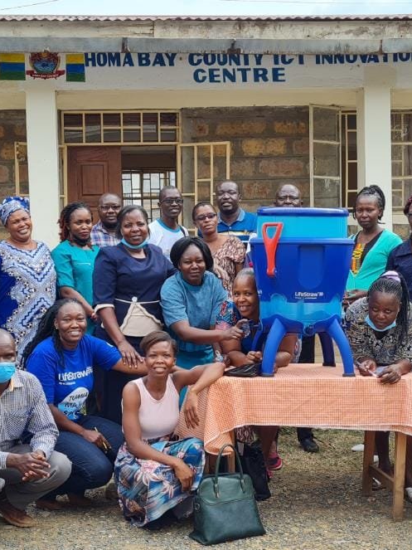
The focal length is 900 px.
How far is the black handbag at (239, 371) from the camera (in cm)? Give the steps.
Opposite edges: (224, 372), (260, 371)
Actual span ≈ 18.4 cm
Span in the image = √((260 - 224)² + (372 - 371)²) = 36 px
Depth = focal length × actual span / span in the image = 900 × 18.4 / 36 = 460.0 cm
